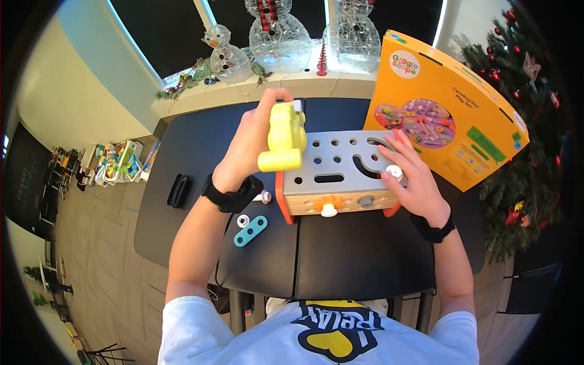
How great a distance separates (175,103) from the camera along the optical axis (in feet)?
4.62

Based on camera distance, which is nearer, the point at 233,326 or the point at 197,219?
the point at 197,219

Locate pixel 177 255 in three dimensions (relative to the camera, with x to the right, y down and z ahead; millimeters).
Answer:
(-189, 130, 255)

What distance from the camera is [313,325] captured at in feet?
0.83

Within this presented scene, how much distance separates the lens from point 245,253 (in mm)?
436

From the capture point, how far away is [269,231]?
0.45 meters

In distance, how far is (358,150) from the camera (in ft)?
1.06

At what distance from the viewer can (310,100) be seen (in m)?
0.60

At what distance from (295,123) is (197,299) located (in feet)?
0.98

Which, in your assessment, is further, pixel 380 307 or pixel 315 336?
pixel 380 307

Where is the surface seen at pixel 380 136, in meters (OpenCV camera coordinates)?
(0.178, -0.082, 0.329)

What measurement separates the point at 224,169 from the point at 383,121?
0.41 metres

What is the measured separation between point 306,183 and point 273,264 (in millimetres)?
244

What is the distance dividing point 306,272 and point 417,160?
331 mm

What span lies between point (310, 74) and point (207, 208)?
1288 mm

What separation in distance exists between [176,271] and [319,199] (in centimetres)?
28.4

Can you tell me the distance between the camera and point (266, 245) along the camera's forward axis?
441mm

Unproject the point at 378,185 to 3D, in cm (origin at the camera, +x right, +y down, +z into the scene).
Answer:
(15.0, 1.2, 29.0)

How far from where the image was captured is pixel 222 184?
0.817ft

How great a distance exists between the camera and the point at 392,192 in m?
0.28
